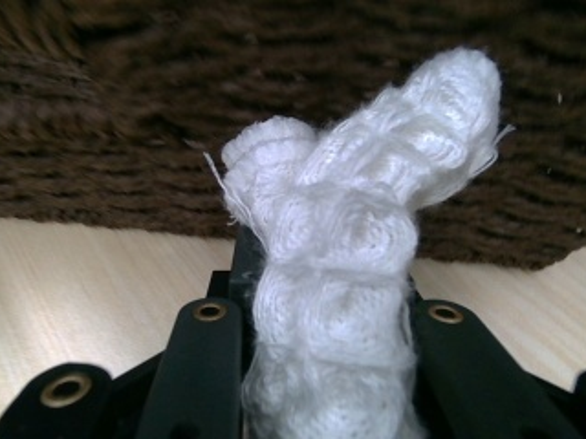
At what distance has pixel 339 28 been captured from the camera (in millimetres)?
71

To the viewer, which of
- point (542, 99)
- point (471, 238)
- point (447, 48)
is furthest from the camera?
point (471, 238)

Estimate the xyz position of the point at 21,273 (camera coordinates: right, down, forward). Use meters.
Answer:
(-0.105, 0.021, 0.145)

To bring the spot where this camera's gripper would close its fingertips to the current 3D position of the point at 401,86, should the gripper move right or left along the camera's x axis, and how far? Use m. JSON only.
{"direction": "right", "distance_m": 0.018}

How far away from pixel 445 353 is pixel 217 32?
6.7 centimetres

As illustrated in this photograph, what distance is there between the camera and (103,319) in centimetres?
14.0

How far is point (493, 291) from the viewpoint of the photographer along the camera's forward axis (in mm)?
159

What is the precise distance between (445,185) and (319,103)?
0.093 ft

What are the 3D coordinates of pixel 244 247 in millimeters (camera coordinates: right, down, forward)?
(-11, 6, 86)

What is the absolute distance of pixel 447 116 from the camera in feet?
0.215

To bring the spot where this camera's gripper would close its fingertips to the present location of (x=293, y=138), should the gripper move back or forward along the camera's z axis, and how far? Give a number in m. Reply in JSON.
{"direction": "back", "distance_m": 0.034}

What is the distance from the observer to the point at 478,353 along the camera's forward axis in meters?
0.065

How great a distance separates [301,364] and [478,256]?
11.3 centimetres

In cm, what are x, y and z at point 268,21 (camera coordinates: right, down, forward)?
(-0.4, -3.5, 6.9)

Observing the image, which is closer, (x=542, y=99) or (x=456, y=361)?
(x=456, y=361)

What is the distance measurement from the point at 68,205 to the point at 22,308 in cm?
4.1

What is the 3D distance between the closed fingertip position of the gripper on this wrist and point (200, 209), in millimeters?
43

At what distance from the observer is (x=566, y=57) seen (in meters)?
0.075

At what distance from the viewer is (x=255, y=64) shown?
7.9cm

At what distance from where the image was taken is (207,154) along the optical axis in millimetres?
110

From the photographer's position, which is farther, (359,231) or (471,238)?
(471,238)

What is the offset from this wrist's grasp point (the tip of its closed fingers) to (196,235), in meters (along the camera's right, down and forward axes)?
(-0.039, 0.000, 0.044)

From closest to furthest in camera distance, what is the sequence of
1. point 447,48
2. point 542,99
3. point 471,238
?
point 447,48, point 542,99, point 471,238

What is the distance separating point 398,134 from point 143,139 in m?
0.071

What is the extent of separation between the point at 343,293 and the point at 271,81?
0.047 meters

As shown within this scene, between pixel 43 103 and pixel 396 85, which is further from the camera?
pixel 43 103

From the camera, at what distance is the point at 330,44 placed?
0.074 metres
